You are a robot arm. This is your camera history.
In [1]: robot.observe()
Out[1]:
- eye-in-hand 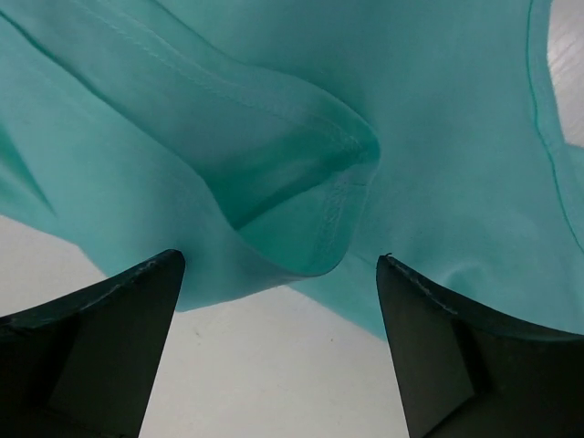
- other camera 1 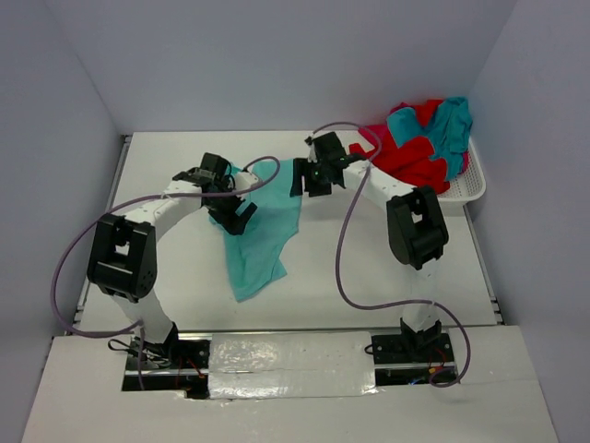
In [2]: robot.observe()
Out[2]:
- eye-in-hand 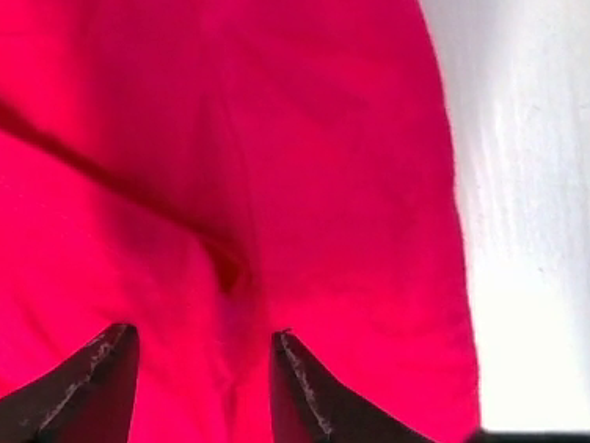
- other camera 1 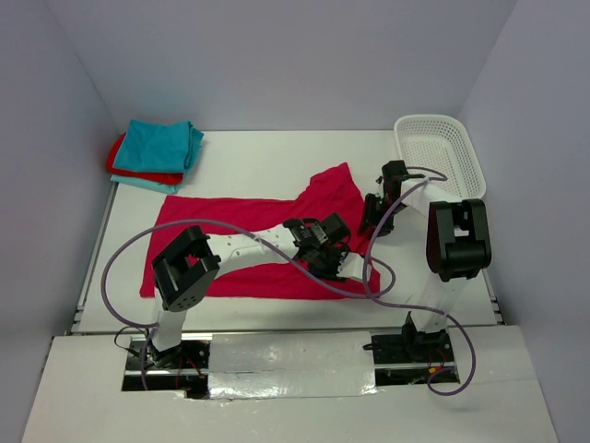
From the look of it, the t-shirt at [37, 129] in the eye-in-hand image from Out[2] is 169 mm from the camera.
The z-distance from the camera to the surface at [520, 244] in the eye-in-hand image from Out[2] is 177 mm.
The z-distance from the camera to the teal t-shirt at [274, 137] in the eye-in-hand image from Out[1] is 166 mm.
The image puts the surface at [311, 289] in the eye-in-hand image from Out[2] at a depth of 178 mm.
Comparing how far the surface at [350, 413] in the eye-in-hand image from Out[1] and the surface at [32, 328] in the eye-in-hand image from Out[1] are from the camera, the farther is the surface at [350, 413] in the eye-in-hand image from Out[1].
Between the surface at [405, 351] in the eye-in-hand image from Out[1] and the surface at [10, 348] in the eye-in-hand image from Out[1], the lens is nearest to the surface at [10, 348] in the eye-in-hand image from Out[1].
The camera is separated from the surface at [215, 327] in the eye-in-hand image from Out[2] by 181 mm.
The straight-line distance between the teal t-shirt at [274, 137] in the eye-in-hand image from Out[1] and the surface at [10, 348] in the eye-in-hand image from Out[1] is 128 mm.
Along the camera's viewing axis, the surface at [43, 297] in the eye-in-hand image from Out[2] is 185 mm out.
